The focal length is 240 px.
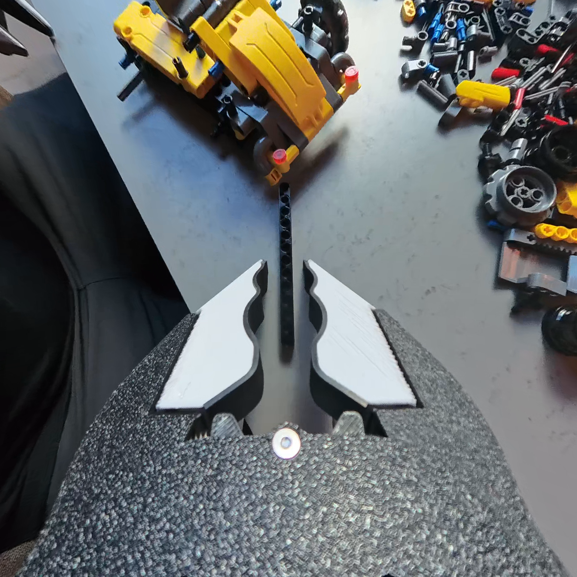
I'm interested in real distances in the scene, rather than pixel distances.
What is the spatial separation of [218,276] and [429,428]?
0.131 meters

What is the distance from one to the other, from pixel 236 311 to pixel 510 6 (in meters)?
0.287

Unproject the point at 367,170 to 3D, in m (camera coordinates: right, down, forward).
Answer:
(0.053, -0.080, 0.165)

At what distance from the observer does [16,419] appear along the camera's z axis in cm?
18.3

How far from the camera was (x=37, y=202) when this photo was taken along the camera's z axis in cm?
25.7

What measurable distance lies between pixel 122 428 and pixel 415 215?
17.8 cm

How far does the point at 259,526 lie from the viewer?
41 millimetres

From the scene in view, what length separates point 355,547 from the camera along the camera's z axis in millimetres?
39

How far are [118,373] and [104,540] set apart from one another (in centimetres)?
23.6

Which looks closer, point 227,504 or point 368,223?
point 227,504

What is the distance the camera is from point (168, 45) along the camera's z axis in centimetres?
14.5

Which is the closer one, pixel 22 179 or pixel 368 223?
pixel 368 223

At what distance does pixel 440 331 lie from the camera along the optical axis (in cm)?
14.6

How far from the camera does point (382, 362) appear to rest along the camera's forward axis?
75mm

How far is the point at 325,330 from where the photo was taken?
8.9 centimetres

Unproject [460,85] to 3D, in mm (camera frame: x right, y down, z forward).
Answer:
(112, -132, 158)

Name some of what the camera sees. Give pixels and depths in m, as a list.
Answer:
- slim black perforated beam (285,268): 0.148 m

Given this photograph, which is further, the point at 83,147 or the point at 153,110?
the point at 83,147
